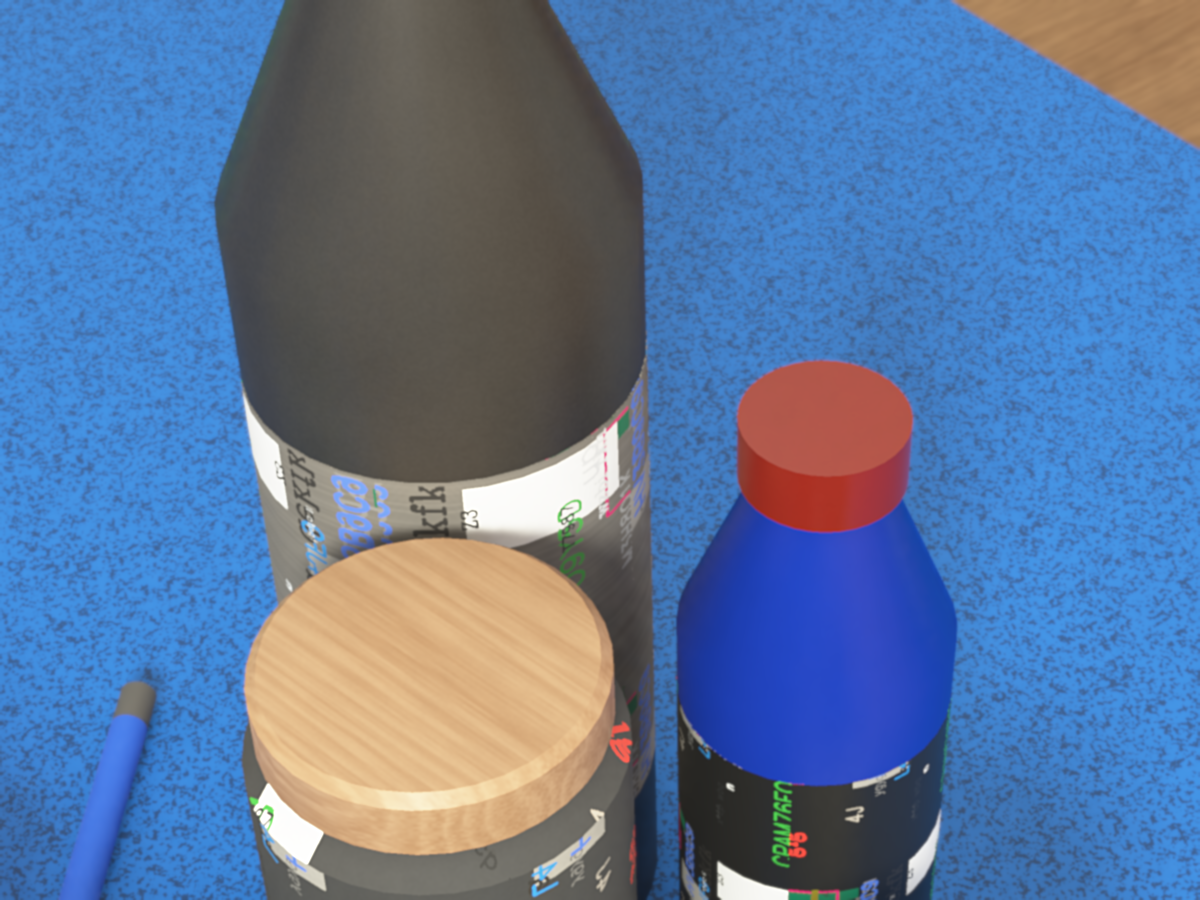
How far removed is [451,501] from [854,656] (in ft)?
0.249

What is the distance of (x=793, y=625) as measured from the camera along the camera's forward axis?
1.423 feet

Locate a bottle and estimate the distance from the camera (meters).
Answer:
(814,657), 0.435 meters

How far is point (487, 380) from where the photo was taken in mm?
423

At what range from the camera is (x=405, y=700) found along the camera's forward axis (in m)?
0.408

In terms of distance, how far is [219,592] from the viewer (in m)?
0.630

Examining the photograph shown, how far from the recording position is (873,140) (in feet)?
2.518

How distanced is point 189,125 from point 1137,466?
31.9 cm

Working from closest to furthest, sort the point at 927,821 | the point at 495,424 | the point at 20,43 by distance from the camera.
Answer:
1. the point at 495,424
2. the point at 927,821
3. the point at 20,43

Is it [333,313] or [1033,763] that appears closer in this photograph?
[333,313]

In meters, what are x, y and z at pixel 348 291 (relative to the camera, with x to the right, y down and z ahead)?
(-0.042, -0.026, 0.412)

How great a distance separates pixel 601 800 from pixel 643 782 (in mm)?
113

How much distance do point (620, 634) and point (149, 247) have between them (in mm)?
302

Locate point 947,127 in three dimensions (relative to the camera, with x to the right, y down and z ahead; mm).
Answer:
(108, -100, 771)

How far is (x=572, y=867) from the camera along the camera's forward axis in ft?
1.357

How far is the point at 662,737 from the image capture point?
58.9 centimetres

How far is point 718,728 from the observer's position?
452 millimetres
